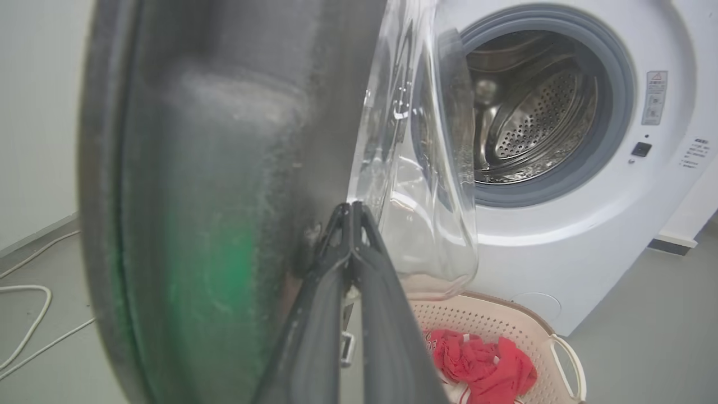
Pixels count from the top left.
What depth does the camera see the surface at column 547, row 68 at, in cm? I'd say 43.6 cm.
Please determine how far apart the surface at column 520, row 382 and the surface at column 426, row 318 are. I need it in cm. Approximately 20.2 cm.
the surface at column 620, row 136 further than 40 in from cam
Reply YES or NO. NO
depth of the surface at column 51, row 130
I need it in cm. Somewhere near 67.4 cm.
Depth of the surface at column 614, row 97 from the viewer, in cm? I'd estimate 41.5 cm.
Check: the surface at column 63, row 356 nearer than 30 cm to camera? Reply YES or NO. NO
